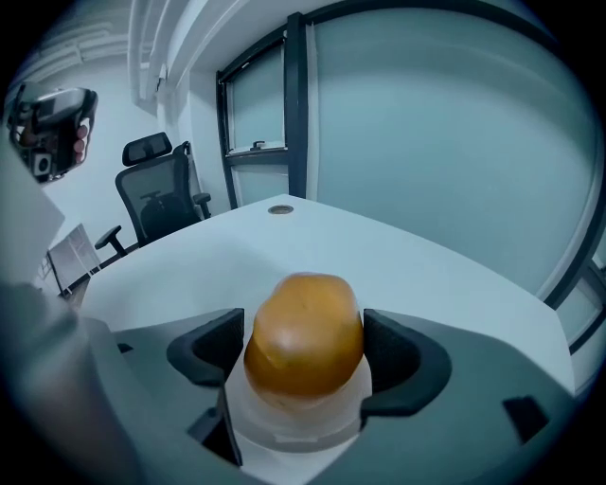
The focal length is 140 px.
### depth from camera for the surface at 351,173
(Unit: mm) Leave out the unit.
697

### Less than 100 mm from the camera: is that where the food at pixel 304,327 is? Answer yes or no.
yes

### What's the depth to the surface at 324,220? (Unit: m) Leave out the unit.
0.360

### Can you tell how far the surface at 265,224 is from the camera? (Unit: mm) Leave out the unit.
355

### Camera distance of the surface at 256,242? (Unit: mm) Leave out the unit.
296

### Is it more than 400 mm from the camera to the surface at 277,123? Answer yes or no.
yes

